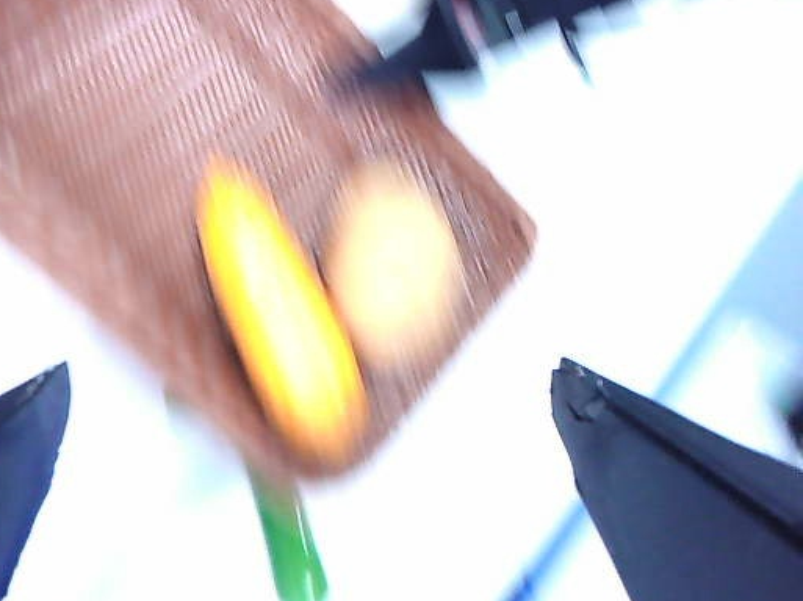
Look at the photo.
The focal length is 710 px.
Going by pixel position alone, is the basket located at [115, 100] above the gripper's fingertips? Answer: Yes.
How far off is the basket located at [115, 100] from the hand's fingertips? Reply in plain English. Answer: The distance separating the basket located at [115, 100] from the fingertips is 0.290m.
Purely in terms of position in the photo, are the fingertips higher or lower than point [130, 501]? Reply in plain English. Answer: The fingertips are higher in the photo.
